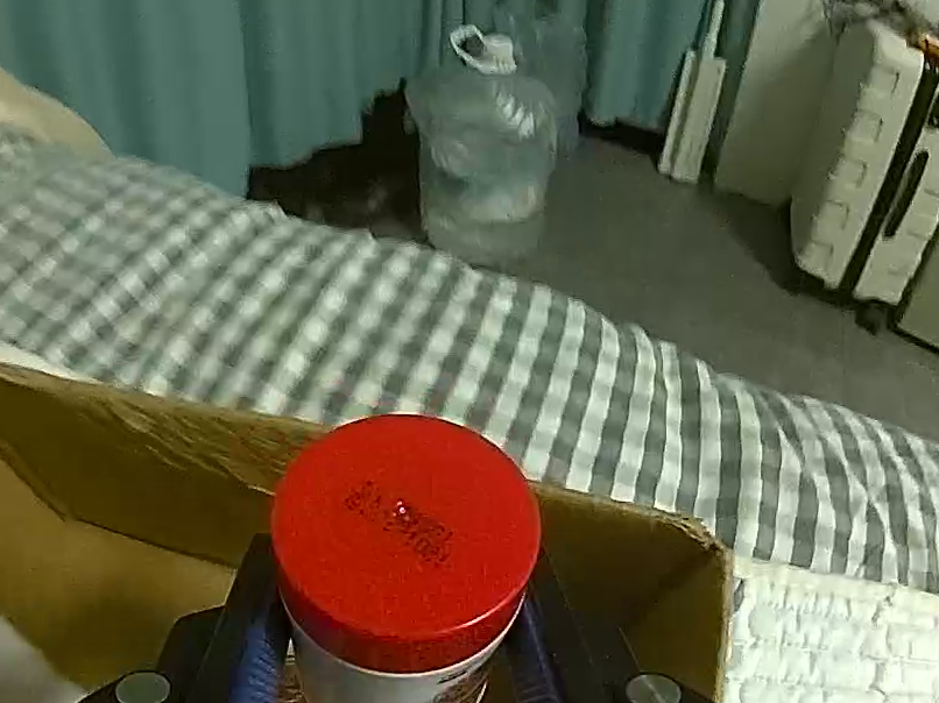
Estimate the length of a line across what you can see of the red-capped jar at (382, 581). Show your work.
Actual span ≈ 3.3 cm
Endpoints: (271, 534), (505, 633)
Span in the image = √((505 - 271)² + (633 - 534)²) = 254 px
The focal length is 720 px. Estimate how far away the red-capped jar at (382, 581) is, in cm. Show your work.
Distance from the camera = focal length × actual span / span in the image = 720 × 3.3 / 254 = 9.4 cm
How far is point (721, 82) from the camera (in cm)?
163.6
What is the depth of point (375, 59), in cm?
179.2
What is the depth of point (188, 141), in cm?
131.2
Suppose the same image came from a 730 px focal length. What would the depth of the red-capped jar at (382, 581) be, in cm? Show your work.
Distance from the camera = focal length × actual span / span in the image = 730 × 3.3 / 254 = 9.5 cm
